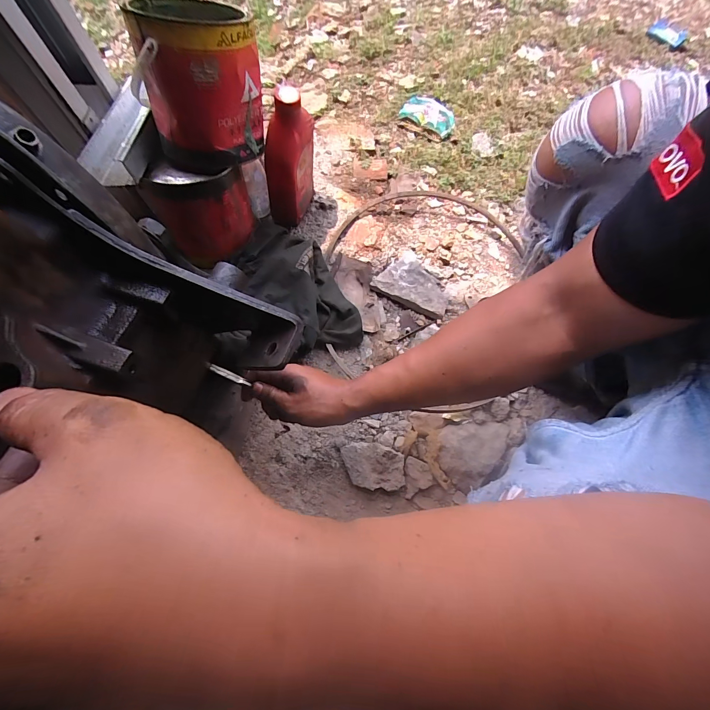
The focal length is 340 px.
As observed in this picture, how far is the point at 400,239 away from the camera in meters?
0.729

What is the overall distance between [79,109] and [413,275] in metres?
0.558

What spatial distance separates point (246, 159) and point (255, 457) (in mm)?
448

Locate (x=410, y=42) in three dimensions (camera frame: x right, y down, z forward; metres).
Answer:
(0.188, -1.068, 1.161)

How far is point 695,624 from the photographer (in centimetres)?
9.9

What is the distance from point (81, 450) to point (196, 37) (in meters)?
0.491

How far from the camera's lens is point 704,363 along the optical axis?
0.253 metres

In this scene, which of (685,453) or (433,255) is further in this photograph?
(433,255)

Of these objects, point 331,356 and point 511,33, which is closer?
point 331,356

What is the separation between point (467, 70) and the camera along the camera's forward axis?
1046 millimetres

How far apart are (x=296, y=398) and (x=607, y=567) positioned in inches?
11.64

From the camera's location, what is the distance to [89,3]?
163.5 centimetres

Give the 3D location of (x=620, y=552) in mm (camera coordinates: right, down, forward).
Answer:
(83, 62, 106)

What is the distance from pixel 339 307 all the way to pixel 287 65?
109.8cm

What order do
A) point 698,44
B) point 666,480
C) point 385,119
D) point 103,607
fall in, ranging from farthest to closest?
point 698,44
point 385,119
point 666,480
point 103,607

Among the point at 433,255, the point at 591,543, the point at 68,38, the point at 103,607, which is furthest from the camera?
the point at 433,255

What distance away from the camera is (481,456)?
1.741 feet

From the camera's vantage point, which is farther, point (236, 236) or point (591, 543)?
point (236, 236)

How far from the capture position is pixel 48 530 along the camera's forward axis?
0.075 metres

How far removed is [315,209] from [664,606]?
2.447ft

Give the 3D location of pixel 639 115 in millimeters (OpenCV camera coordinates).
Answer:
(204, -171, 243)

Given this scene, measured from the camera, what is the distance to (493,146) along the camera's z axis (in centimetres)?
87.0

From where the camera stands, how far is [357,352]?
627 millimetres
